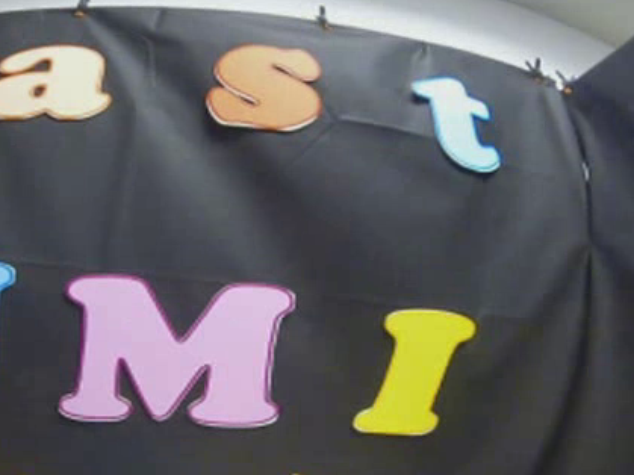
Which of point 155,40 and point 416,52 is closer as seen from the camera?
point 155,40

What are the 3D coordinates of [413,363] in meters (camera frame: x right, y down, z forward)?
(0.189, 0.252, 0.857)

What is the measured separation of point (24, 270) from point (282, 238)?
0.43m

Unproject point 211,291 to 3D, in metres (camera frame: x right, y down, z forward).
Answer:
(-0.168, 0.097, 0.750)

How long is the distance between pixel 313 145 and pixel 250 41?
266 mm

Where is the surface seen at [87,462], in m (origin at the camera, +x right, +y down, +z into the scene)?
(-0.380, 0.448, 0.684)

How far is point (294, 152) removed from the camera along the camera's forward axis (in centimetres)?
81.8

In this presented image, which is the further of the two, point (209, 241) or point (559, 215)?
point (559, 215)

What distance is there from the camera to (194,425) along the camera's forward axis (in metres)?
0.74

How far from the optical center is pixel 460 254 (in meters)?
0.90

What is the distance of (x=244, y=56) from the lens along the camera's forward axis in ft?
2.74

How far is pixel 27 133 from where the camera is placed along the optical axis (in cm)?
68.3

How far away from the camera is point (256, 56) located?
842 mm

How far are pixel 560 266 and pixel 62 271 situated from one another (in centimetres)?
99.2

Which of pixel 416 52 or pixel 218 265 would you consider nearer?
pixel 218 265

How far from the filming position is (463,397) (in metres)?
0.89

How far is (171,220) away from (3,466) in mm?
602

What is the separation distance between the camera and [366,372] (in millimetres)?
829

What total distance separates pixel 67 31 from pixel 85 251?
481 millimetres

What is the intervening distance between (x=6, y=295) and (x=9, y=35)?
0.56 metres

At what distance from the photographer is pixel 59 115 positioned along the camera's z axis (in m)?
0.71
